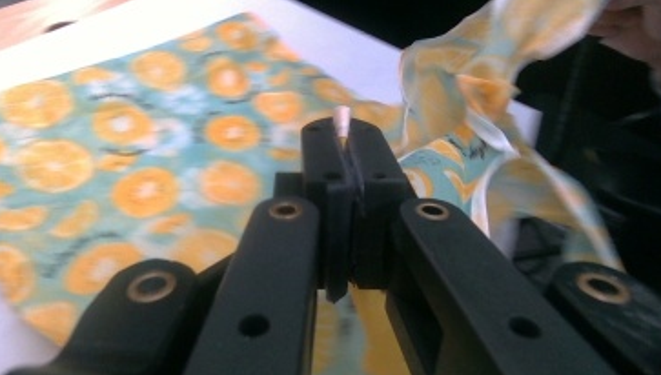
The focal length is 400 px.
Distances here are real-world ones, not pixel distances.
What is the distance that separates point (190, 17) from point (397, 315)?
0.497m

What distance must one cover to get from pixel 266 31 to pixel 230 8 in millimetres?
86

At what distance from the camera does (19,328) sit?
21.8cm

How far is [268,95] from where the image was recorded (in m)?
0.390

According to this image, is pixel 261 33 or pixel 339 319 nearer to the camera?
pixel 339 319

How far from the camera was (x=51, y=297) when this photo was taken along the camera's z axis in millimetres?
233

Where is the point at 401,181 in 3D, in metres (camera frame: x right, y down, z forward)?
(0.016, -0.001, 0.091)

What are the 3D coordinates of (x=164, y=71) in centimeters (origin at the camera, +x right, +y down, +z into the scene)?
(-16.5, -11.5, 38.3)

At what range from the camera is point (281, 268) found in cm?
6.5

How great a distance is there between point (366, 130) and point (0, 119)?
1.106 feet

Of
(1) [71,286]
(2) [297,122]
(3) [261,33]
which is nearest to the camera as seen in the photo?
(1) [71,286]

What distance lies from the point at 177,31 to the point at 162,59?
0.076m

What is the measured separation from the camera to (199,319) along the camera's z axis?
6.3 cm

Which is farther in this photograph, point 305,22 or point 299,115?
point 305,22

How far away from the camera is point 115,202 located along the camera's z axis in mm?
272

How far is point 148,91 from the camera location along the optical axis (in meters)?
0.358

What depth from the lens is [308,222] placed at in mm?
78

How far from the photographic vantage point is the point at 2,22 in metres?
0.414

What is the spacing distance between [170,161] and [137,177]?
1.17 inches

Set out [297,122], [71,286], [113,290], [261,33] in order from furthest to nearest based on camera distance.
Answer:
[261,33] → [297,122] → [71,286] → [113,290]

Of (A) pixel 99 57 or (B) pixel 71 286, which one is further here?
(A) pixel 99 57

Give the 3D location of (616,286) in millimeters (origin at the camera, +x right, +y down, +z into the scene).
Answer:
(46, 16, 66)

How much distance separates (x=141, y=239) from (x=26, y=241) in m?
0.076
